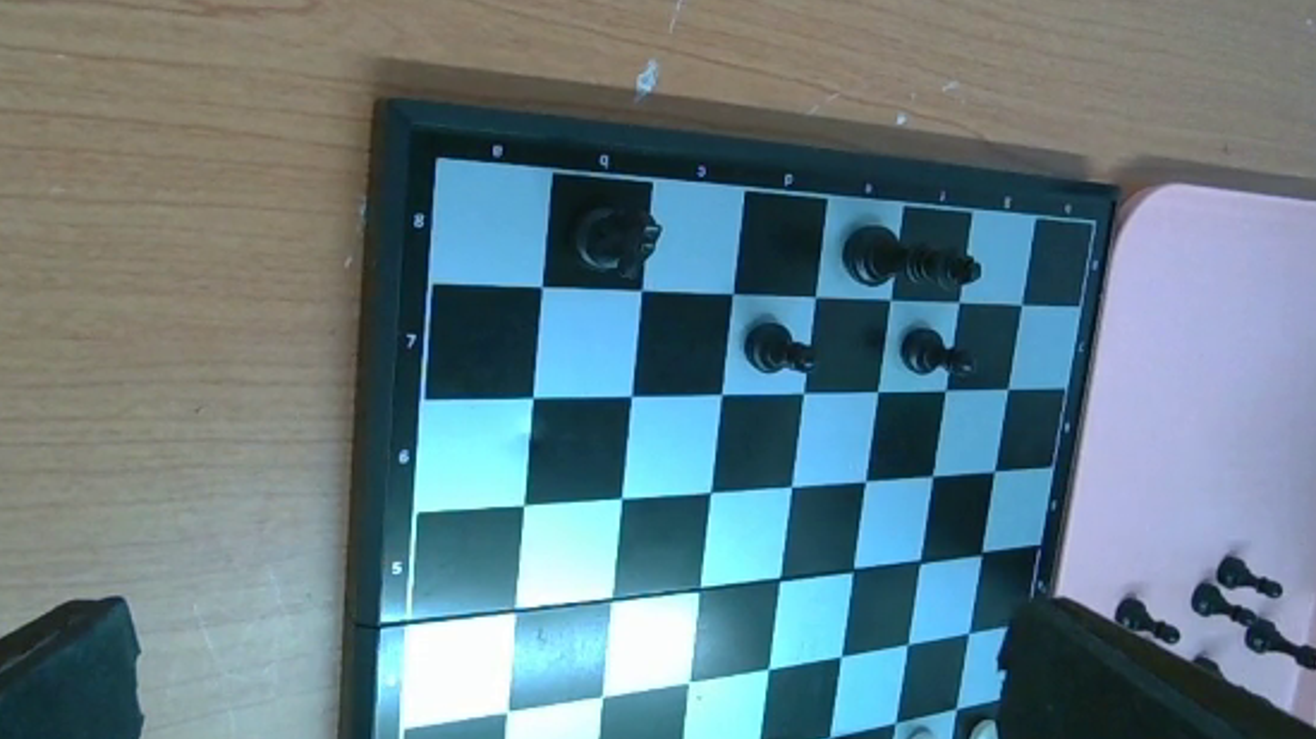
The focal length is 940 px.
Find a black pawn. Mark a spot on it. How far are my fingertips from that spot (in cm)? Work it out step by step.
Where the fingertips would meet: pixel (570, 657), depth ≈ 9.5 cm
Black pawn: pixel (771, 350), depth ≈ 28.8 cm
Ahead = object depth − fingertip depth = 28.8 − 9.5 = 19.3 cm
Right of the fingertips ≈ 6.3 cm
Down from the fingertips ≈ -2.5 cm
Straight-line distance = √(ahead² + right² + down²) = √(19.3² + 6.3² + (-2.5)²) = 20.5 cm
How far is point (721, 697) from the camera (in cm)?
31.0
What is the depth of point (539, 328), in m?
0.261
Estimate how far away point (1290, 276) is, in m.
0.426
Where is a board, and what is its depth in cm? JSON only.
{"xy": [654, 565], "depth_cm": 29.0}
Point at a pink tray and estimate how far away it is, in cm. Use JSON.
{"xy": [1207, 460], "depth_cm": 42.3}
